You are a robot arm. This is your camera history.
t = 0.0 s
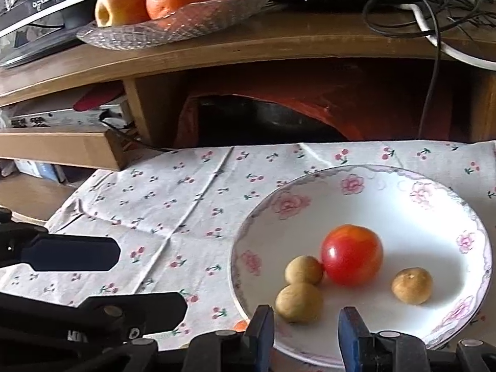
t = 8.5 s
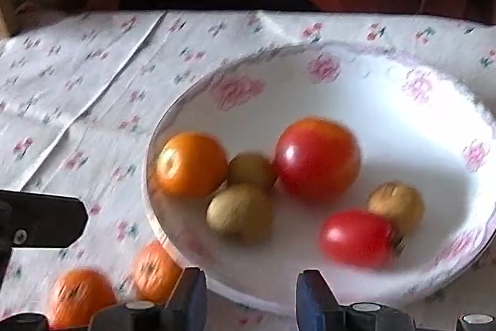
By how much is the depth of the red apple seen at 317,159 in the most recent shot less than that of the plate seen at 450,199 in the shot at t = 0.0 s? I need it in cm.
4 centimetres.
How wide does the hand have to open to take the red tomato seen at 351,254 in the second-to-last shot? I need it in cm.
4 centimetres.
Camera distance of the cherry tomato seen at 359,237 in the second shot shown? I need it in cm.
22 centimetres.
